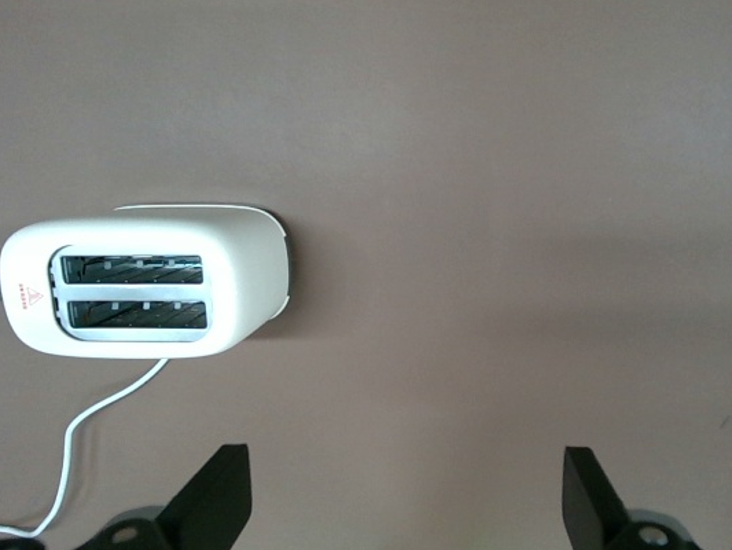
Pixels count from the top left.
Aiming the tool tip at the cream toaster at [147, 283] without moving forward requires 26.7 cm left and 2.6 cm up.
The forward distance from the fingertips along the gripper's axis to the cream toaster at [147, 283] is 34.0 cm.
